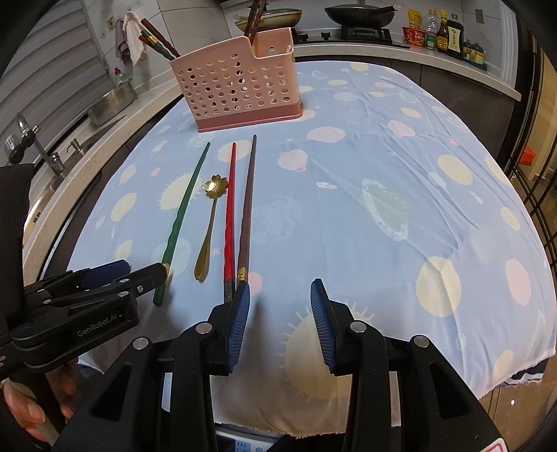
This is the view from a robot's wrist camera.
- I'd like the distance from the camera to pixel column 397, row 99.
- around 30.2 cm
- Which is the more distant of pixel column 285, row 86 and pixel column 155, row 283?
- pixel column 285, row 86
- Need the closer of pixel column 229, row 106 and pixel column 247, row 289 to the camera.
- pixel column 247, row 289
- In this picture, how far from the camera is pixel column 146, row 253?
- around 19.4 cm
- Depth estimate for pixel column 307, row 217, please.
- around 18.2 cm
